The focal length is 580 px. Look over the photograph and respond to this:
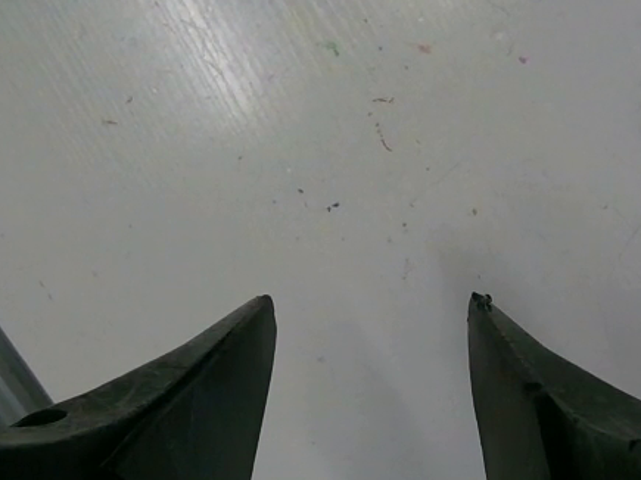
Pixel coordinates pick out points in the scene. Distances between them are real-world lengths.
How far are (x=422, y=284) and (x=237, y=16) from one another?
0.143 m

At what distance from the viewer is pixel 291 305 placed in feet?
0.914

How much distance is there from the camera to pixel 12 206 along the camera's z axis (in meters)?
0.294

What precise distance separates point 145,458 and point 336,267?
7.75 inches

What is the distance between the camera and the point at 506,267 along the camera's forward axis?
25.5 cm

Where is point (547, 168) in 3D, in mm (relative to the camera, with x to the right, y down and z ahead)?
(98, -31, 242)

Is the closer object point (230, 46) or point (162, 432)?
point (162, 432)

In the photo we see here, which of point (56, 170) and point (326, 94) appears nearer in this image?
point (326, 94)

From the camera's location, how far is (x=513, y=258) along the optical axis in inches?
9.96

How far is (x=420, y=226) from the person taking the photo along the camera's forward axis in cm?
25.8

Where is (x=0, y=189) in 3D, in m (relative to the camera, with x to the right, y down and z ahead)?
(-0.151, -0.024, 0.293)

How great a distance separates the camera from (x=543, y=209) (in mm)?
246

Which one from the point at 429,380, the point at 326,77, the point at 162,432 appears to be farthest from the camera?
the point at 429,380

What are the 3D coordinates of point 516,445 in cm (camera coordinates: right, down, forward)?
(3.0, 3.2, 8.7)

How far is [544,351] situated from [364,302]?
170mm

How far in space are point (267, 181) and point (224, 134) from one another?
0.092ft

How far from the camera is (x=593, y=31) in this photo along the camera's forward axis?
0.744 ft

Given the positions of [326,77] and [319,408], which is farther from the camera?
[319,408]

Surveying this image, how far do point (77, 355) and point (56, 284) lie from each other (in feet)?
0.123

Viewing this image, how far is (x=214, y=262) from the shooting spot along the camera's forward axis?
0.921 ft

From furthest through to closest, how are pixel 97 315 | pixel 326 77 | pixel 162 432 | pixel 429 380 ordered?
pixel 97 315
pixel 429 380
pixel 326 77
pixel 162 432

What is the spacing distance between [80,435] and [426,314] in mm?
213

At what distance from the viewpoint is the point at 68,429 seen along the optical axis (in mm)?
73
